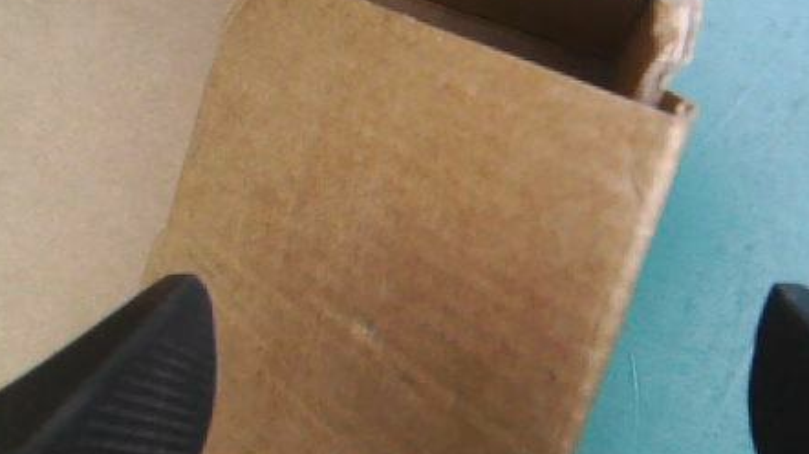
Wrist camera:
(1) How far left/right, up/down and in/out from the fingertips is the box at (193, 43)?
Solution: Estimate: 7.3 cm left, 0.7 cm up and 11.8 cm forward.
